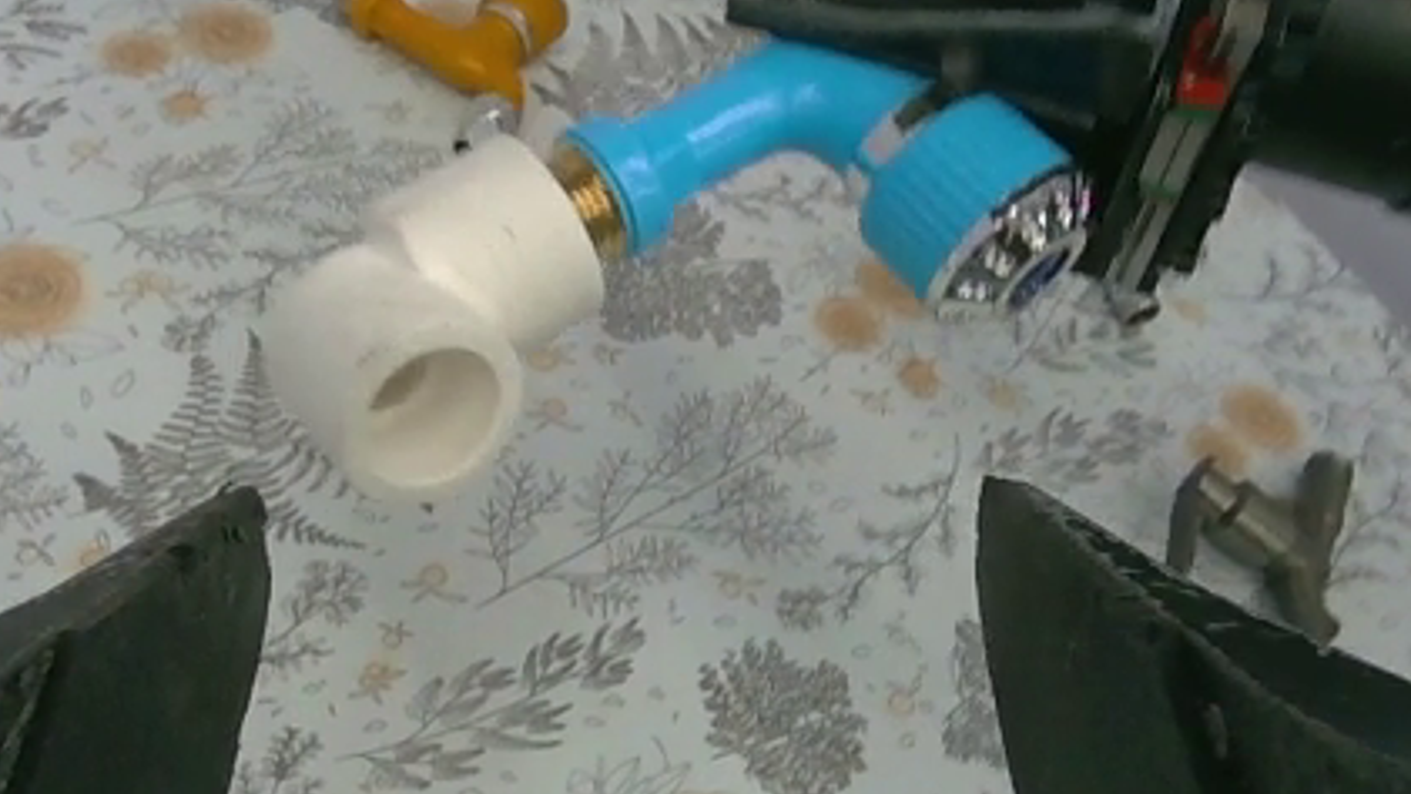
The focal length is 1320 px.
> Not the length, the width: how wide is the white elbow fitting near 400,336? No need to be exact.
4 centimeters
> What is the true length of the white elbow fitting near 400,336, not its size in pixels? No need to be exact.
6 centimeters
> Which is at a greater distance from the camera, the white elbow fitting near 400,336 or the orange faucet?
the orange faucet
